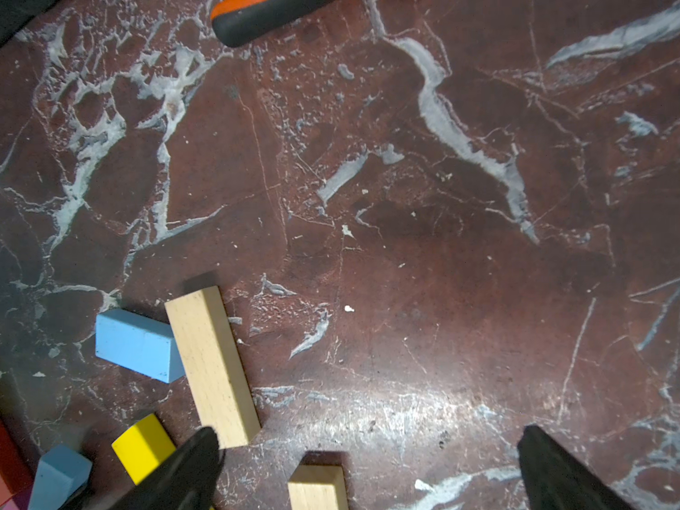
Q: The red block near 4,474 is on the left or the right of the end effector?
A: Left
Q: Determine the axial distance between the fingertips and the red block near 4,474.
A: 8.5 centimeters
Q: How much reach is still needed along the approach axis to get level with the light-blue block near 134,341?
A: 9.0 centimeters
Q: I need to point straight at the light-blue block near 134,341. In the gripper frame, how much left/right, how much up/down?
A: 14.9 centimeters to the left / 3.8 centimeters down
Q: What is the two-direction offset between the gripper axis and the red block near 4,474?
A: 29.3 centimeters to the left / 16.1 centimeters down
